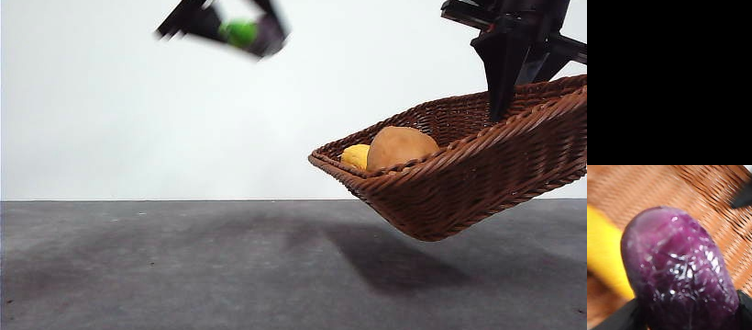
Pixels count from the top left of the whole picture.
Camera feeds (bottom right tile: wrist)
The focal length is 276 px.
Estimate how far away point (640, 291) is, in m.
0.102
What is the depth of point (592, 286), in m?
0.287
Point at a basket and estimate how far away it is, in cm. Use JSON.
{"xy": [676, 189], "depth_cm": 34.5}
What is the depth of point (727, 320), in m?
0.105
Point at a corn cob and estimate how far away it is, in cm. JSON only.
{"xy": [590, 240], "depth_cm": 27.3}
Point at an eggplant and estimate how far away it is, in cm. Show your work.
Pixel: (682, 299)
Opposite edges: (646, 321), (732, 285)
Apparent size = sqrt((732 - 646)^2 + (321 - 285)^2) = 93 px
Actual size: about 3.6 cm
Distance from the camera = focal length * actual size / apparent size = 276 * 3.6 / 93 = 10.7 cm
